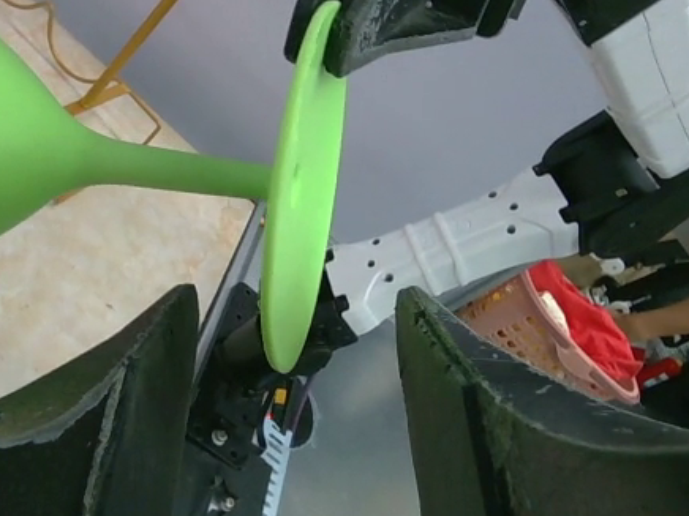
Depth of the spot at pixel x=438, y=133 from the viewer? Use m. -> 0.764 m
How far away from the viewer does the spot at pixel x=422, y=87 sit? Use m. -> 0.733 m
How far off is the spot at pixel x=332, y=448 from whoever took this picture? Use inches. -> 25.4 in
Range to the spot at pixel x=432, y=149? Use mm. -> 776 mm
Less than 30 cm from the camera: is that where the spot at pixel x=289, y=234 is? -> yep
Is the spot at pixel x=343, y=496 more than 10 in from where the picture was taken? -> yep
